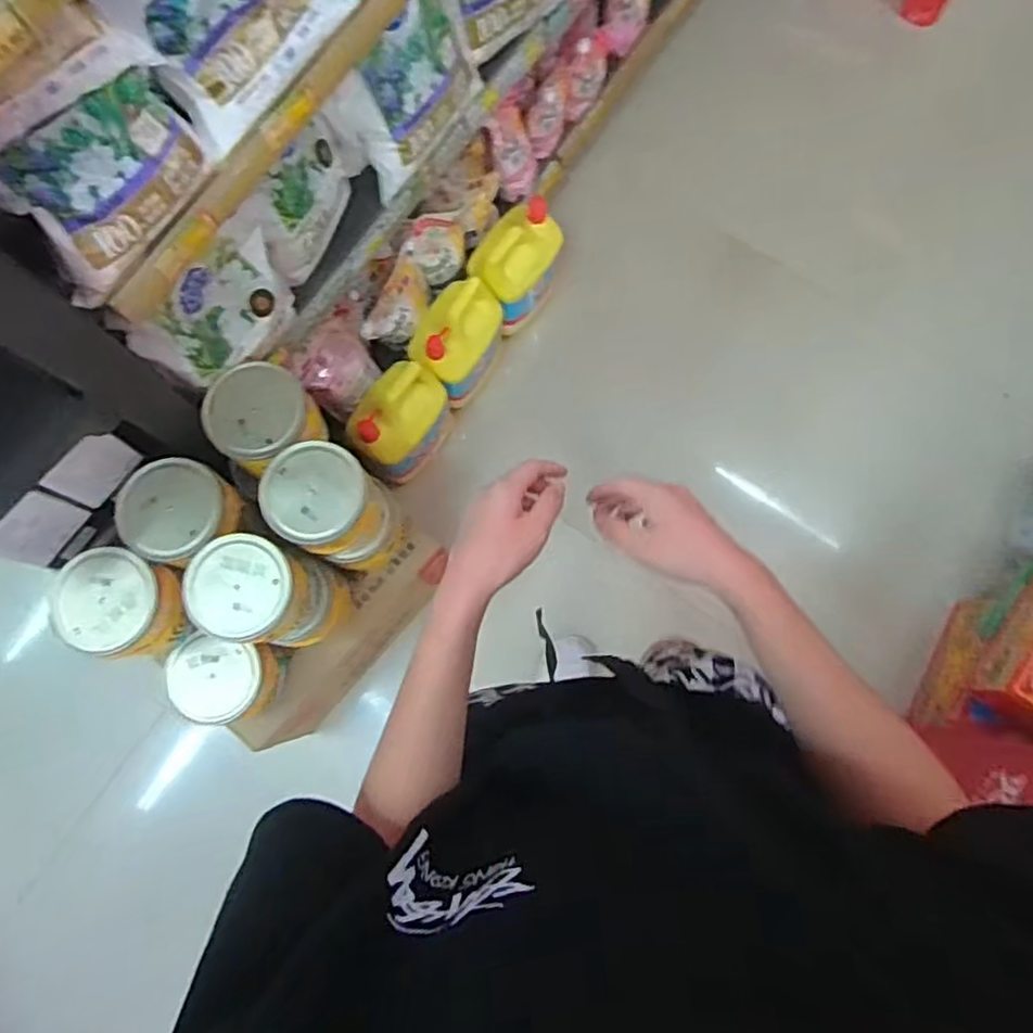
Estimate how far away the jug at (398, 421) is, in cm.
141.9
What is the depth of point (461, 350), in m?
1.371
